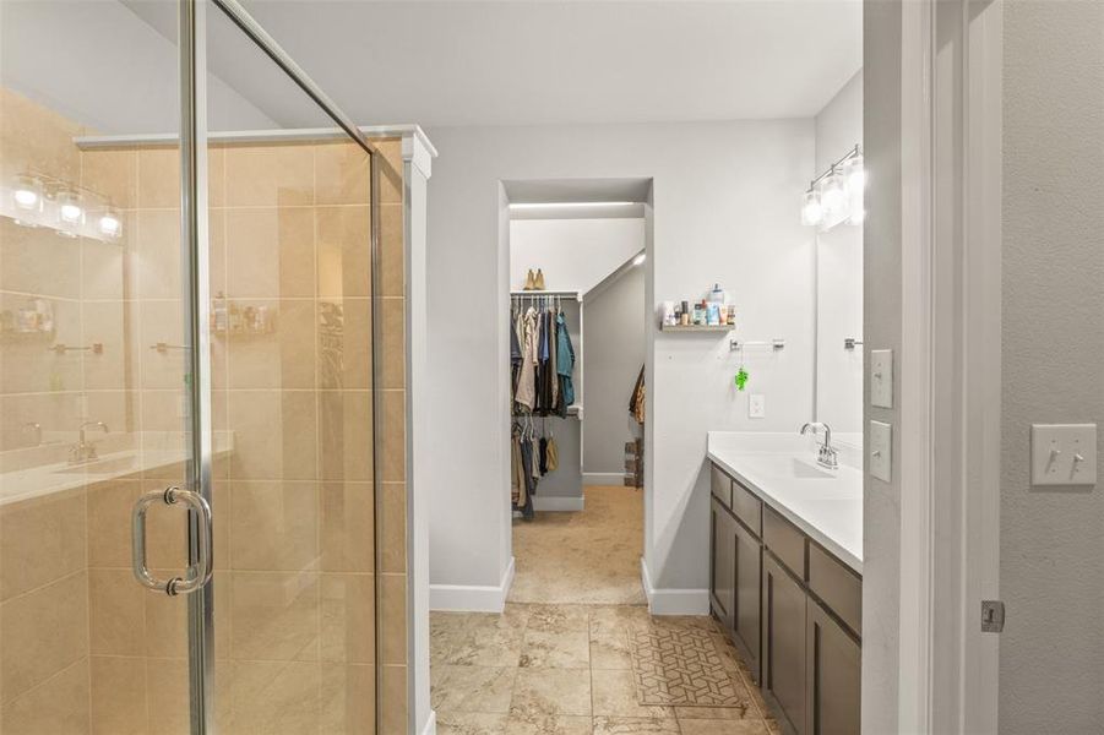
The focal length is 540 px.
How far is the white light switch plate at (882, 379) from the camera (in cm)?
104.5
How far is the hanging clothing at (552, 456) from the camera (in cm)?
479.3
